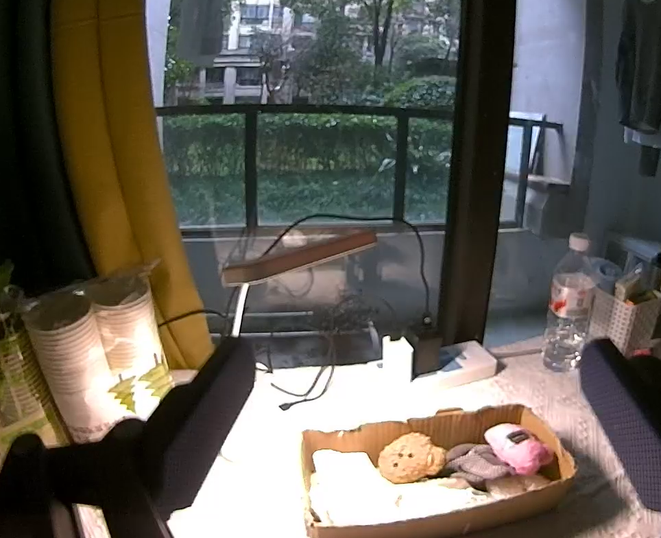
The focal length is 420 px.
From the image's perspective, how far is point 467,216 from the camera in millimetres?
642

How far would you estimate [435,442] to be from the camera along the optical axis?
0.44 metres

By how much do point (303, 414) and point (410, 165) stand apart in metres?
0.42

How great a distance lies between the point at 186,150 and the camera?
60.6 cm

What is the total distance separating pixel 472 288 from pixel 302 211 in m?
0.31

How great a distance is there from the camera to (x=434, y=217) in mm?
702

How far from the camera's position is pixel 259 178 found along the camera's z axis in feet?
2.10

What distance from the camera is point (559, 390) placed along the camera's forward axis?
544 mm

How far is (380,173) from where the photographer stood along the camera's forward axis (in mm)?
664

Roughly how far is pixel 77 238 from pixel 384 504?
451 millimetres

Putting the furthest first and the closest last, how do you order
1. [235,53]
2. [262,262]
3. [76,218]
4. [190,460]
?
[235,53]
[76,218]
[262,262]
[190,460]

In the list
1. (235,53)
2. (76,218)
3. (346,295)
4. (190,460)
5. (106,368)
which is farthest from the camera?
(346,295)

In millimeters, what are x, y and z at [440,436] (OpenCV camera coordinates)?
(116, 192, 437)

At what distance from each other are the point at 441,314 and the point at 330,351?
0.22 metres

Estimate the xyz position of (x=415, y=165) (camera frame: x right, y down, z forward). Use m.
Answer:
(0.137, -0.171, 0.667)

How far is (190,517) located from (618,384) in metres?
0.43

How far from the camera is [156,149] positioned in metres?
0.46

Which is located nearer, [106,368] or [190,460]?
[190,460]

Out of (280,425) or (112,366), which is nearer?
(112,366)

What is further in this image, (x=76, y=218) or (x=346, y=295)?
(x=346, y=295)

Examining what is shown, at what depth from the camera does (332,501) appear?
1.165ft

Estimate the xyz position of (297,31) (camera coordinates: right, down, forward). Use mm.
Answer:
(-64, -354, 566)

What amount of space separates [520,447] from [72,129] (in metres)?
0.58
